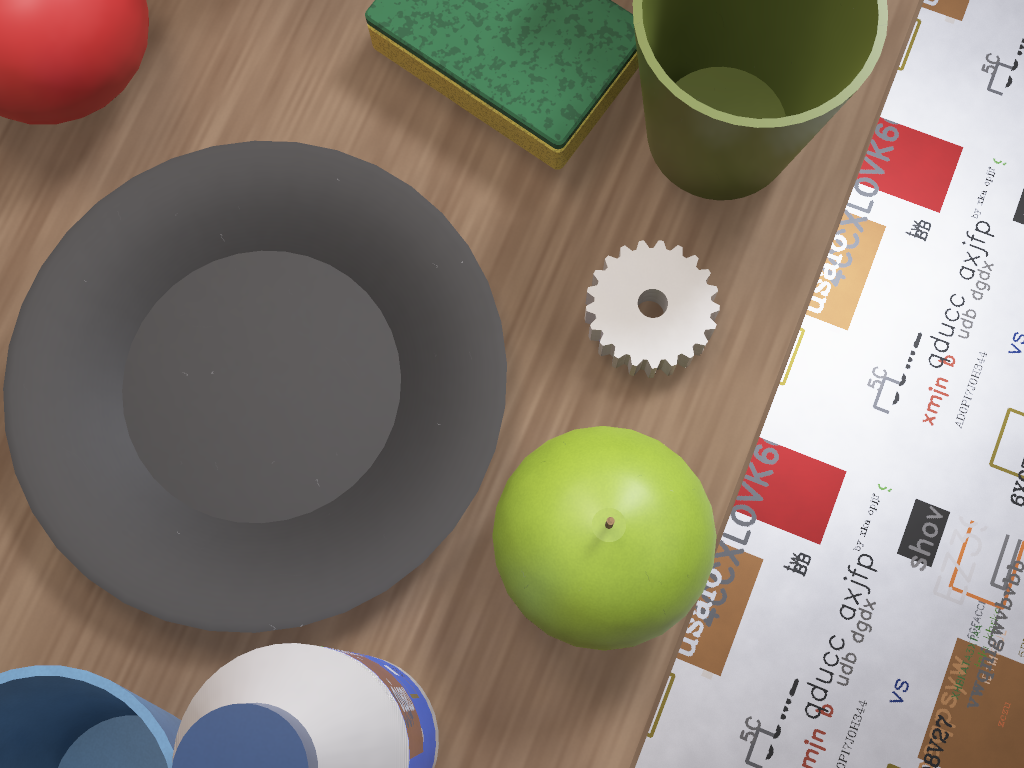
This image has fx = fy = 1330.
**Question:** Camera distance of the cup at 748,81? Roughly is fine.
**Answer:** Roughly 52 cm from the viewpoint.

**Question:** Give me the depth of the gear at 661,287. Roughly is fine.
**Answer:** About 49 cm.

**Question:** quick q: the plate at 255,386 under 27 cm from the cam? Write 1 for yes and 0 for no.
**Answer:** 0

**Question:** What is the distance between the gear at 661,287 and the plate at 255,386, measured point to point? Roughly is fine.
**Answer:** My estimate is 15 cm.

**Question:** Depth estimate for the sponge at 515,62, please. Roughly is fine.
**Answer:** I'd estimate 50 cm.

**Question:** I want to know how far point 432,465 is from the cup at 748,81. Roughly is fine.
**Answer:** Looks like 19 cm.

